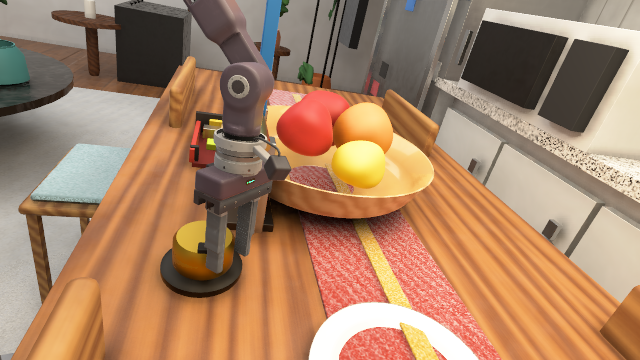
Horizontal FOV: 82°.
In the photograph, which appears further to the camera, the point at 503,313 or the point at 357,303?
the point at 503,313

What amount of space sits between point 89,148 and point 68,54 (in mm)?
3551

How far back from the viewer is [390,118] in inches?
62.29

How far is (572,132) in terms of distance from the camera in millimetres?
1186

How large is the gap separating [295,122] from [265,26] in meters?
0.194

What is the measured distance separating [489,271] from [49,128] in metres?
2.835

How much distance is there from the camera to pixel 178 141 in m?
1.017

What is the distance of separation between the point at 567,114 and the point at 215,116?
42.15 inches

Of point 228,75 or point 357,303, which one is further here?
point 357,303

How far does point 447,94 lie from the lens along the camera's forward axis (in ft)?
6.403

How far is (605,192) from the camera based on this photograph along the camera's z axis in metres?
1.169

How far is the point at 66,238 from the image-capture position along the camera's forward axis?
1.641 m

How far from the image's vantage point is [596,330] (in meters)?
0.680

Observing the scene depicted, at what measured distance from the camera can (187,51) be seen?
4.128 m

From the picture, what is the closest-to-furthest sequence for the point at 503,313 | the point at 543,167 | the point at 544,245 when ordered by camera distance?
the point at 503,313
the point at 544,245
the point at 543,167

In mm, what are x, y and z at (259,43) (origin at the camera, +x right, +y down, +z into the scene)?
(-689, -1553, 4223)

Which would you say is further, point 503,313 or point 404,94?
point 404,94

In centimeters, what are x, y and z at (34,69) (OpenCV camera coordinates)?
(-161.7, -62.6, 210.1)

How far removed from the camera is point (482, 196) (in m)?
1.113

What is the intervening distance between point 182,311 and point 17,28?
5.312 meters

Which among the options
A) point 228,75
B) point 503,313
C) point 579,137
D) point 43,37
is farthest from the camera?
point 43,37

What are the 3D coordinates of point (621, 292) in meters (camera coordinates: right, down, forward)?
(0.863, 0.322, 1.062)

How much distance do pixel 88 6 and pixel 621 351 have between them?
13.932 feet
